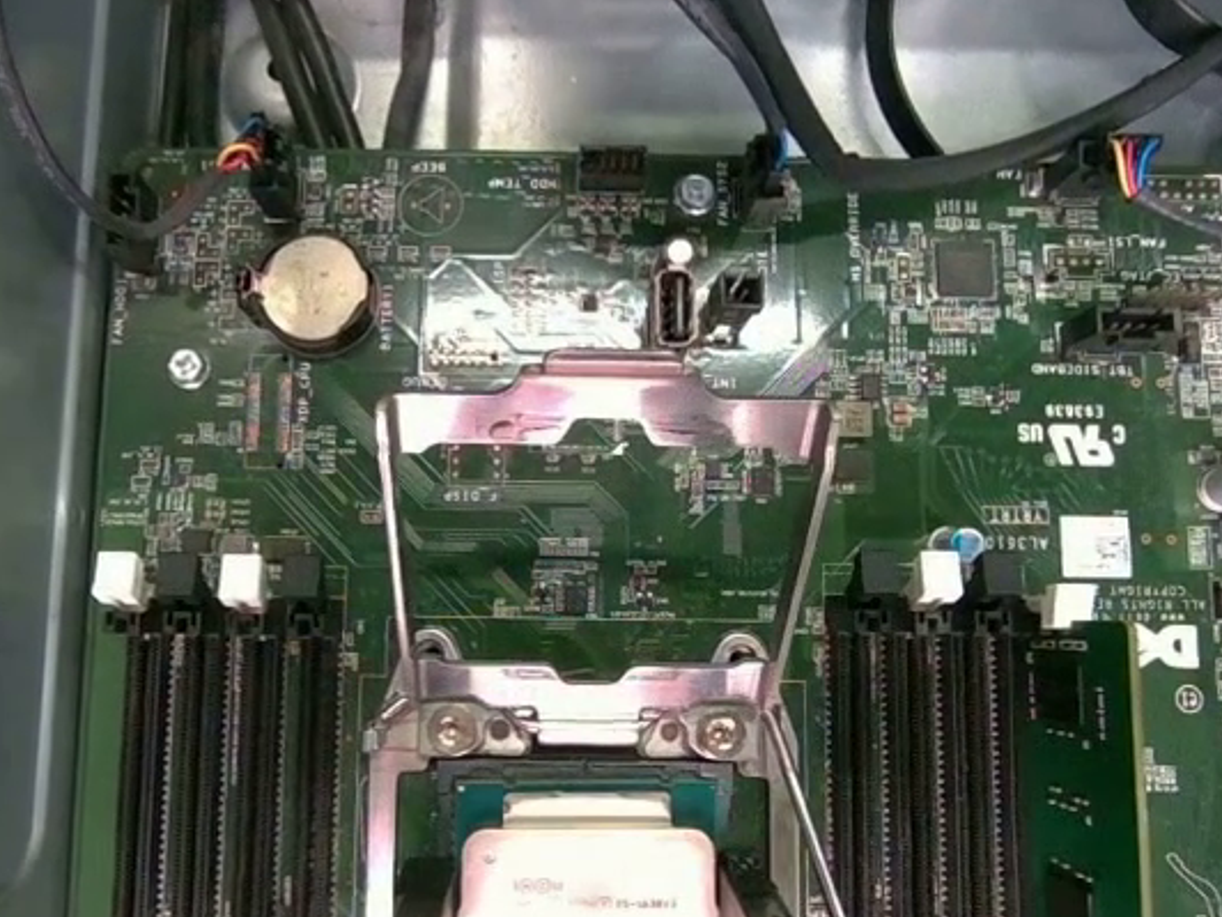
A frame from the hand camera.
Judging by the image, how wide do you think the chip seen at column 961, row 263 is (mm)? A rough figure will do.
11 mm
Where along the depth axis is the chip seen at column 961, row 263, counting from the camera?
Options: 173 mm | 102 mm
173 mm
